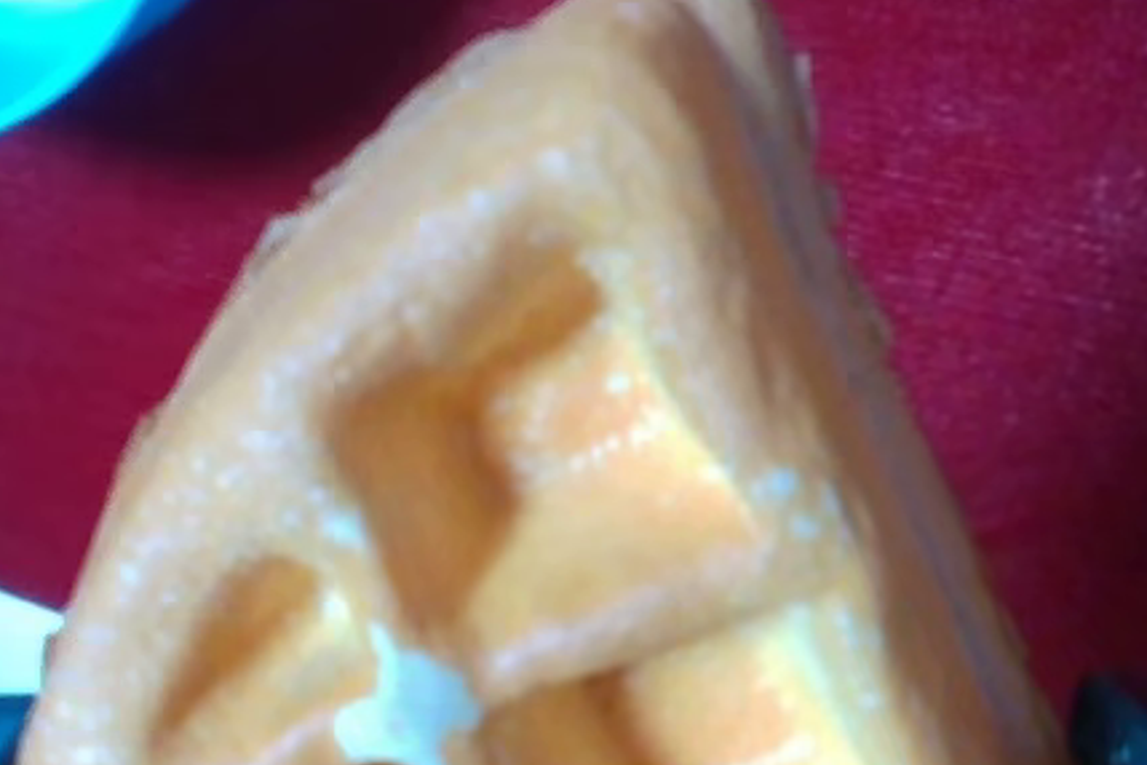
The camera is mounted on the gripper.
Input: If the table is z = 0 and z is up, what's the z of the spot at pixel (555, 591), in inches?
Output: 7.0 in
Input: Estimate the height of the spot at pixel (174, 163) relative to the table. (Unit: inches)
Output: 0.0 in
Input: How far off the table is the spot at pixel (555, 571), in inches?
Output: 7.0 in
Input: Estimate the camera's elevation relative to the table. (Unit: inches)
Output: 10.0 in
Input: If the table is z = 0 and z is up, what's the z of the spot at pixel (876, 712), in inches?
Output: 6.9 in
